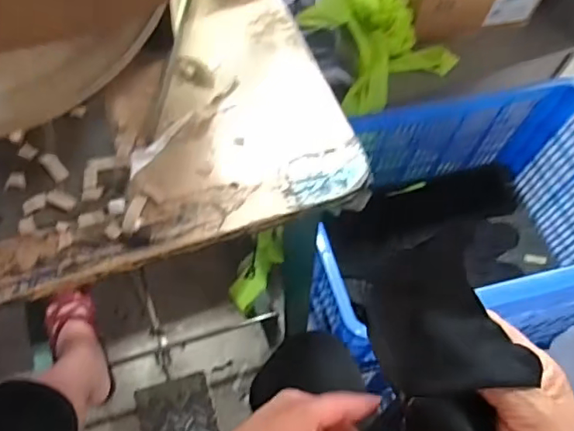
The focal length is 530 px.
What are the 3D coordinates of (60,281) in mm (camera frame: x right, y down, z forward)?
(-168, 49, 368)

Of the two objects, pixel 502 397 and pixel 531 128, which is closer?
pixel 502 397

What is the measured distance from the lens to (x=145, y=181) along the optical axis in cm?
41.3

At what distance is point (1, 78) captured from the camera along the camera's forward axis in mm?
221

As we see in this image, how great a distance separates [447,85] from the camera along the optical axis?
132.4 centimetres

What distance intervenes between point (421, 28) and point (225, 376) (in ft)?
2.743

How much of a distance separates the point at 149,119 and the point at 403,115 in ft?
2.318

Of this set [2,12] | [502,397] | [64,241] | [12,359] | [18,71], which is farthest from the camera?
[12,359]

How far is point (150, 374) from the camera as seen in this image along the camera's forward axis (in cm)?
103.8

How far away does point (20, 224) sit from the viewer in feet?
1.251

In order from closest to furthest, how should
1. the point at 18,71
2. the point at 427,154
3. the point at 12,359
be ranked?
1. the point at 18,71
2. the point at 12,359
3. the point at 427,154

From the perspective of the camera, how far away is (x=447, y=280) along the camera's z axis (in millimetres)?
318

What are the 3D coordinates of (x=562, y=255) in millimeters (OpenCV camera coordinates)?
(573, 86, 1192)

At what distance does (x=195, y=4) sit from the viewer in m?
0.512

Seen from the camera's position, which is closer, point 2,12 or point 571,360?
point 2,12

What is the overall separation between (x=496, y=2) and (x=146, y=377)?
1.057 m

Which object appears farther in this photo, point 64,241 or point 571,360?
point 571,360

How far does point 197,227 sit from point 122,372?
2.436 ft

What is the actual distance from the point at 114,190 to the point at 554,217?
1052 mm

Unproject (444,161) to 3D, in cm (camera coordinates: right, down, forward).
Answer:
(34.0, -11.6, 121.9)

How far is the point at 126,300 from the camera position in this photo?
1.088 m

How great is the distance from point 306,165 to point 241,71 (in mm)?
112

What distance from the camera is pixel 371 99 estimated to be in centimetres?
114.0
